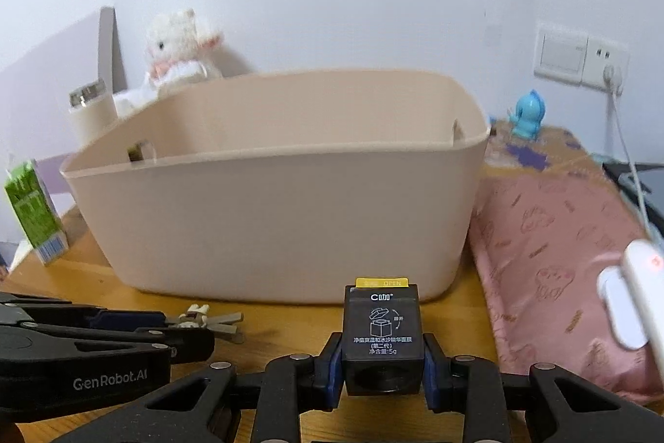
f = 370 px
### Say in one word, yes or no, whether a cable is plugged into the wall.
Yes

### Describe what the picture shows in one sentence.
A black gripper holds a small black box with a yellow top edge over a wooden table, in front of a large cream bin with a pink cushion-like item to its right and another gripper at the left.

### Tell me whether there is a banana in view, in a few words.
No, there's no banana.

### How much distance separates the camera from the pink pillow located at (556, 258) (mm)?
194 millimeters.

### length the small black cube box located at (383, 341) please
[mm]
41 millimeters.

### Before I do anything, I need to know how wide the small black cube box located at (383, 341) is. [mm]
28 millimeters.

